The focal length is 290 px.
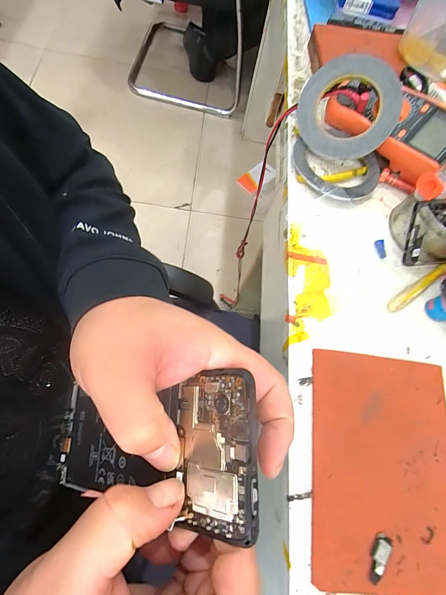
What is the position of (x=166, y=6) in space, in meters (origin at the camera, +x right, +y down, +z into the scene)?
(-0.310, -1.609, 1.623)

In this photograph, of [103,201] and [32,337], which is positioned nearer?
[32,337]

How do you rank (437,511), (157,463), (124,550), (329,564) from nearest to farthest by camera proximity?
1. (124,550)
2. (157,463)
3. (329,564)
4. (437,511)

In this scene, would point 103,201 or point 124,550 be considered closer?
point 124,550

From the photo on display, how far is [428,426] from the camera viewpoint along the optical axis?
0.299 meters

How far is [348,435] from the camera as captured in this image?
0.950 ft

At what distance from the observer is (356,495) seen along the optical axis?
271 mm

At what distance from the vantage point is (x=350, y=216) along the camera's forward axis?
38.6 cm

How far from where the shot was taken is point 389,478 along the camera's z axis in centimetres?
28.0

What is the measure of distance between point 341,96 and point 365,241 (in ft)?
0.677

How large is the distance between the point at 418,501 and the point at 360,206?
1.111ft

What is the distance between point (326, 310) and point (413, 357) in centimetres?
11.0

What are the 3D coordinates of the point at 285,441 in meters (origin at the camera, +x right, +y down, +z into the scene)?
(0.032, 0.073, 0.148)

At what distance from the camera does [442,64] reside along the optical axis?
0.451 metres

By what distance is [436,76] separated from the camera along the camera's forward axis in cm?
45.8

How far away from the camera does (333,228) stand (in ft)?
1.230

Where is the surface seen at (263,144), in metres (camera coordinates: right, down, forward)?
(0.198, -0.754, 1.448)

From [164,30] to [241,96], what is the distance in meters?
0.740

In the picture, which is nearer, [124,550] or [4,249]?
[124,550]

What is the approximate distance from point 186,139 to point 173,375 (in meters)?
1.502

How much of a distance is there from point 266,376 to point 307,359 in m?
0.171

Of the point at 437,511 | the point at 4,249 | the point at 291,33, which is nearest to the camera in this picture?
the point at 4,249

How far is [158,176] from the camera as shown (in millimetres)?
1399
